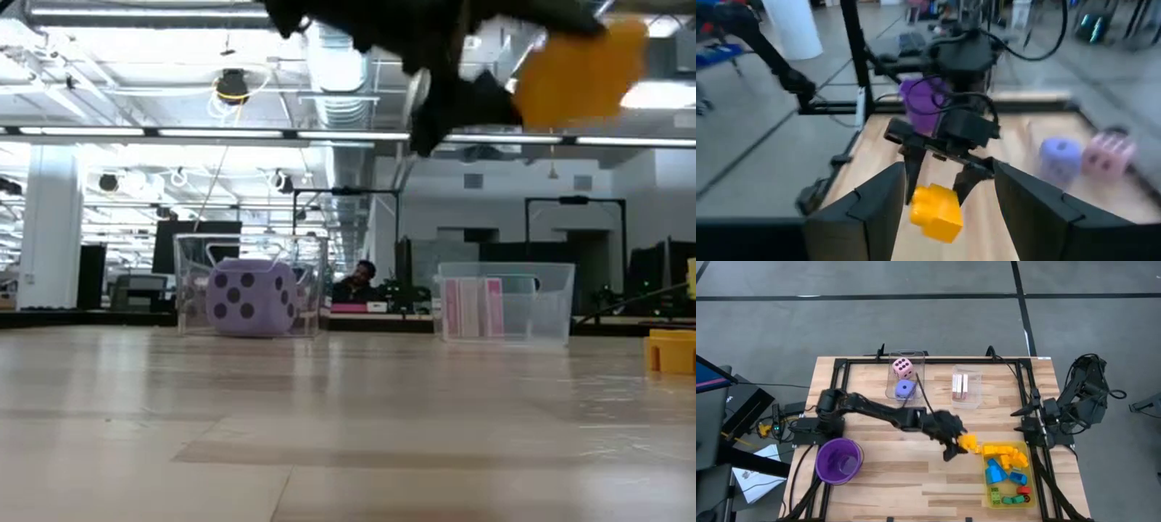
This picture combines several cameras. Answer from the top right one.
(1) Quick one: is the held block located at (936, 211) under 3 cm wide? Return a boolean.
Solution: false
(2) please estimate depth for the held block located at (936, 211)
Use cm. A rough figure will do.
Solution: Approximately 27 cm.
